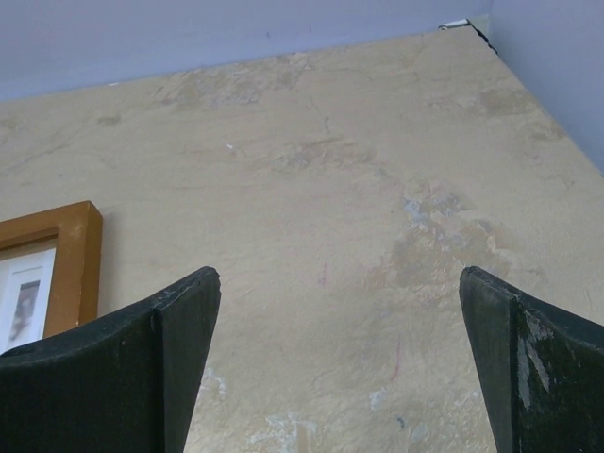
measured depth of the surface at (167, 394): 0.109 metres.
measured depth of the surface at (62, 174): 0.374 metres.
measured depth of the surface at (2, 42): 0.451 metres.
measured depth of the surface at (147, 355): 0.098 metres.
